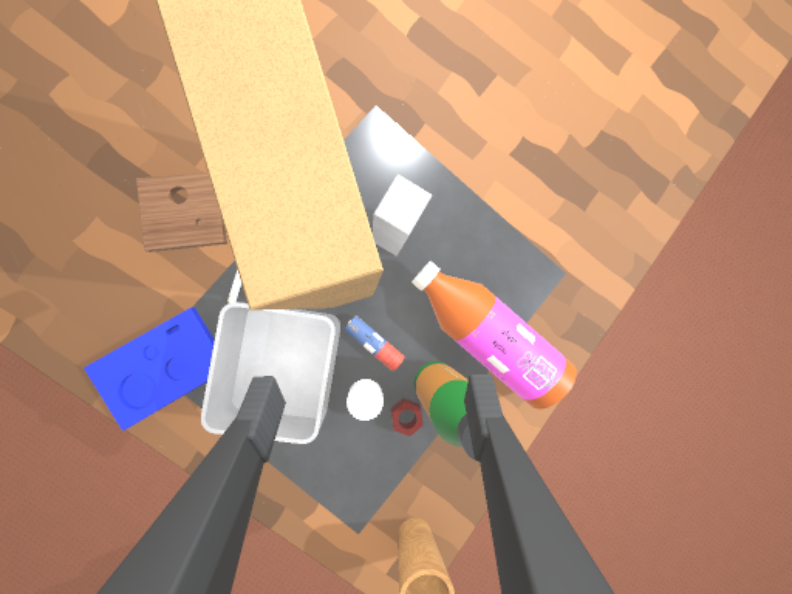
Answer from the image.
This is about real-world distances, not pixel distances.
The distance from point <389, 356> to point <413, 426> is 8 cm.
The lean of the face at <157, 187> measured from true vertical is 90 degrees.
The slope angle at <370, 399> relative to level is 0 degrees.
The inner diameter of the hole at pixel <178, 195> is 2 cm.
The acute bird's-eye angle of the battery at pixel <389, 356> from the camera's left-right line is 41 degrees.
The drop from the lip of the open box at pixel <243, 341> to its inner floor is 6 cm.
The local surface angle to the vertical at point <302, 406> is 90 degrees.
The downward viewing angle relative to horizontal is 85 degrees.
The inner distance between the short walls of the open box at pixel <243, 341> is 11 cm.
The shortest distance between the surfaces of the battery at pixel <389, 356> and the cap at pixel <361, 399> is 2 cm.
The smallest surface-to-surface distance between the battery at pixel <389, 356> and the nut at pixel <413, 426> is 3 cm.
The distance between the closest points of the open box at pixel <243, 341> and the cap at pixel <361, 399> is 2 cm.
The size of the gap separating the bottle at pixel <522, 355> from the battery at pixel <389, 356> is 5 cm.
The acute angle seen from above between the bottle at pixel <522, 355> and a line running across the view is 41 degrees.
